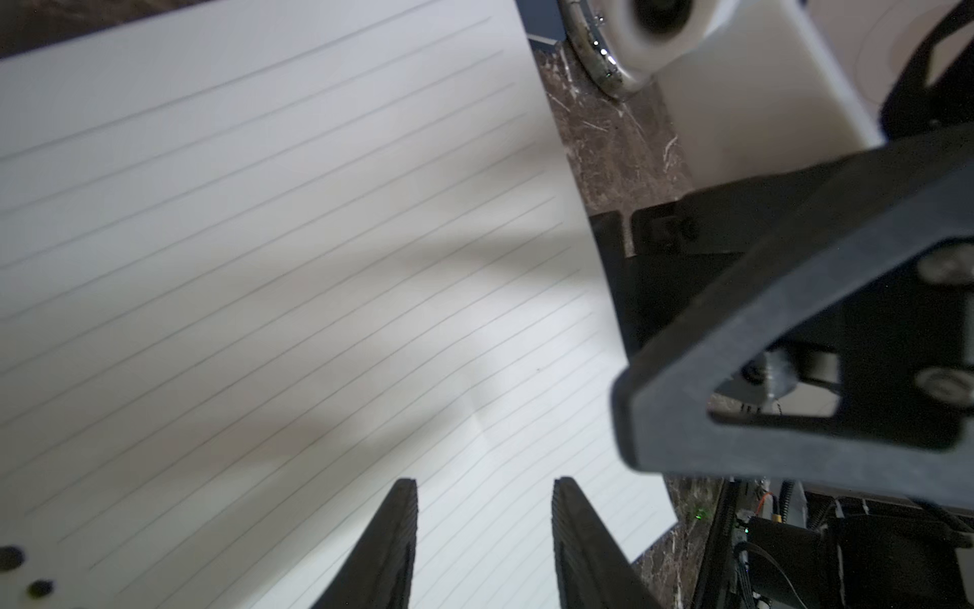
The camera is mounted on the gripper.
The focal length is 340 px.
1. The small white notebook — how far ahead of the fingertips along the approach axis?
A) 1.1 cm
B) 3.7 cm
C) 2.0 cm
B
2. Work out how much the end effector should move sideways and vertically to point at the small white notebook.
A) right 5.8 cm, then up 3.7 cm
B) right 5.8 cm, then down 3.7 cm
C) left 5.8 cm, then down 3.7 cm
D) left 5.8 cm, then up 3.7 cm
D
